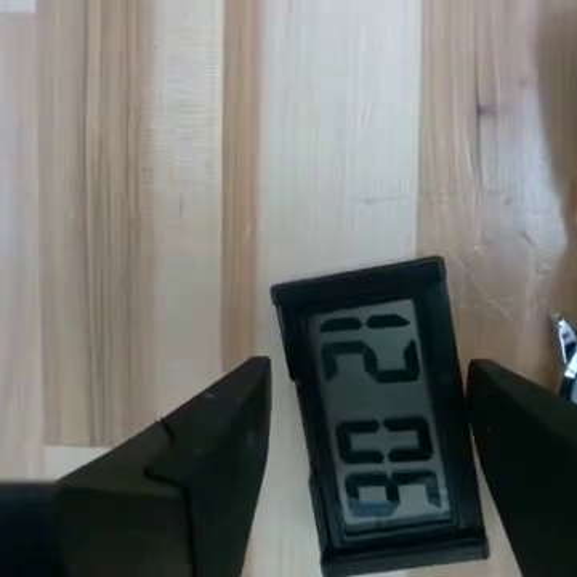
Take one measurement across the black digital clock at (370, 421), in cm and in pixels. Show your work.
True span ≈ 3.2 cm
Edge pixels: (305, 431), (462, 407)
Span in the image = √((462 − 305)² + (431 − 407)²) = 159 px
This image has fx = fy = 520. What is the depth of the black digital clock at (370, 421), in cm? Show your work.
Depth = focal length × true span / span in the image = 520 × 3.2 / 159 = 10.5 cm
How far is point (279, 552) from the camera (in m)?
0.122
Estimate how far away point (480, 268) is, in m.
0.115
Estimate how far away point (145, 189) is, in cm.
11.8
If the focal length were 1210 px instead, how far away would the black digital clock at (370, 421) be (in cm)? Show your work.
Depth = focal length × true span / span in the image = 1210 × 3.2 / 159 = 24.4 cm
